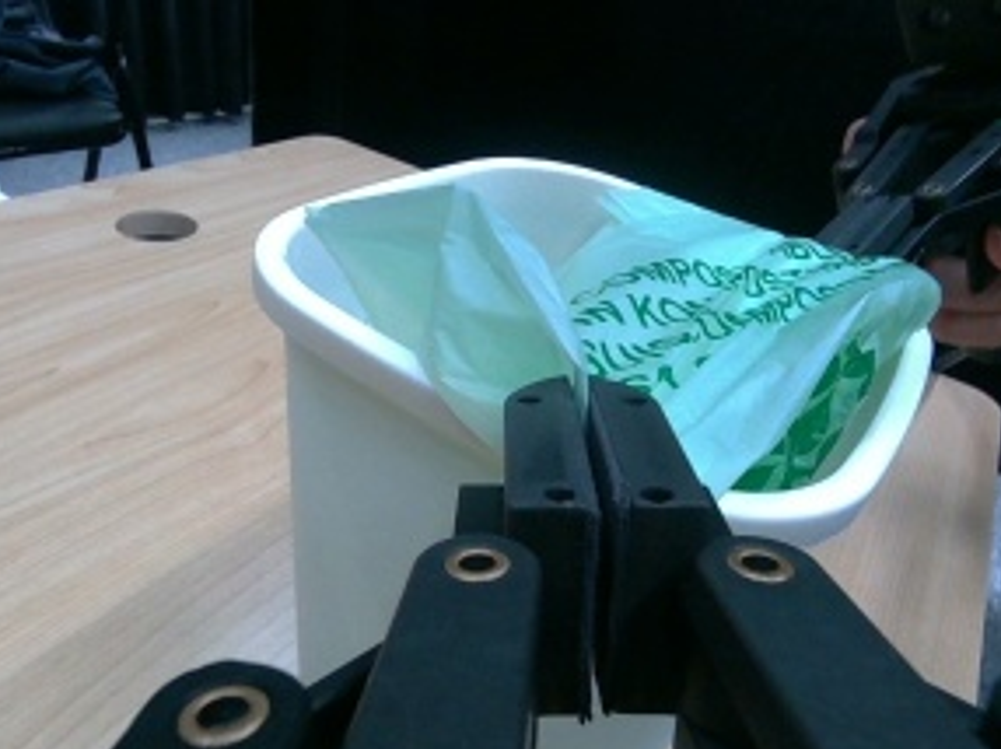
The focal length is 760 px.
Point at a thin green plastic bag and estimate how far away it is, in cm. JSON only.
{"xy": [698, 306], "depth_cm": 15.7}
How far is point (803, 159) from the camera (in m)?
1.181
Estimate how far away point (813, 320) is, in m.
0.148
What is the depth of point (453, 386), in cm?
11.6
